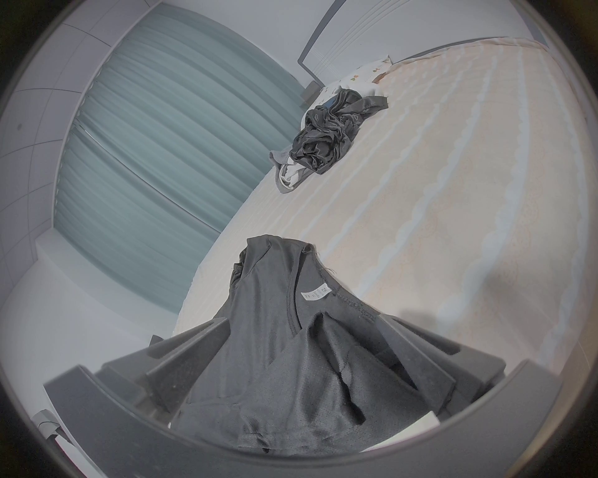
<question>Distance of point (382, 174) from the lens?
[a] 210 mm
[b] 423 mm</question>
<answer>[a]</answer>
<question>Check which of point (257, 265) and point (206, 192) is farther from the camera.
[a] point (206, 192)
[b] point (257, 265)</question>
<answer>[a]</answer>
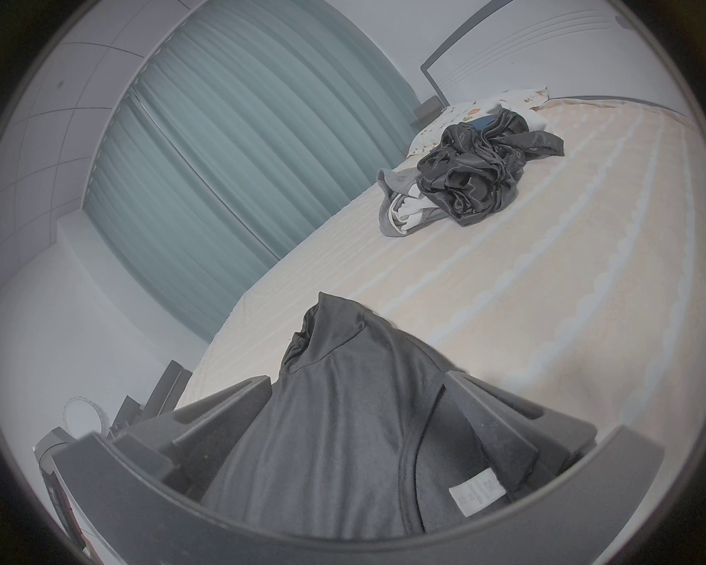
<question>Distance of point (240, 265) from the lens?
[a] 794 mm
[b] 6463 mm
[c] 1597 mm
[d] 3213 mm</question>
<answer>[c]</answer>
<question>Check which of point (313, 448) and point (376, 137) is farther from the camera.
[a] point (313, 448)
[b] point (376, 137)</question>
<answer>[b]</answer>
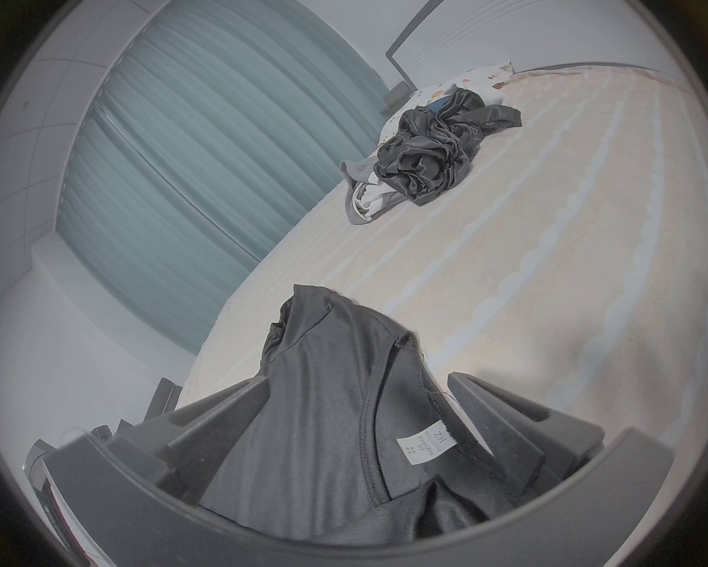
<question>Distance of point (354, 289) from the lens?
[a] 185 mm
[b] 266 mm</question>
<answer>[b]</answer>
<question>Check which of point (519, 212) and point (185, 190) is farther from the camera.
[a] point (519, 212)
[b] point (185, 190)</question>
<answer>[b]</answer>
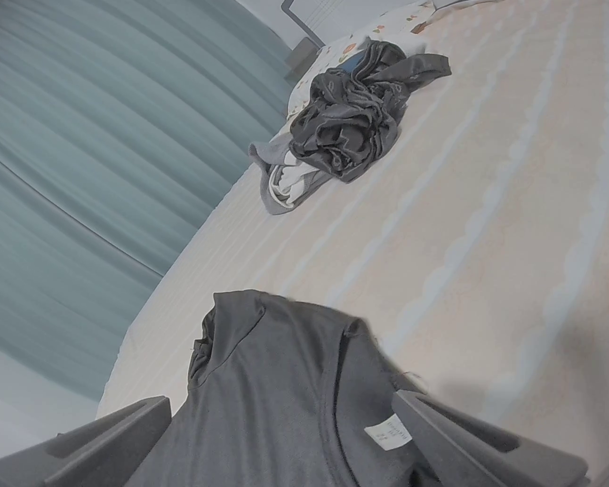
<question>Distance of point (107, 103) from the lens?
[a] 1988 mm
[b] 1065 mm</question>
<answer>[b]</answer>
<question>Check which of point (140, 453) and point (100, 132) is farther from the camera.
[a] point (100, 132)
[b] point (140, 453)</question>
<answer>[a]</answer>
